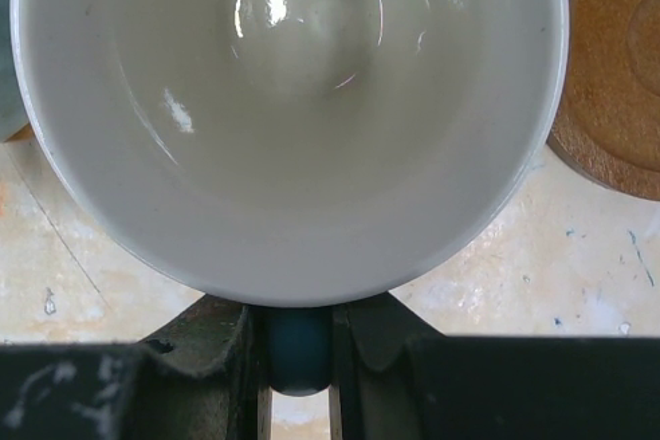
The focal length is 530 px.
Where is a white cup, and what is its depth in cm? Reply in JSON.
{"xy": [290, 57], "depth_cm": 15.5}
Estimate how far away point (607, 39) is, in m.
0.176
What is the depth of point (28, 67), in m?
0.086
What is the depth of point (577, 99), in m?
0.178
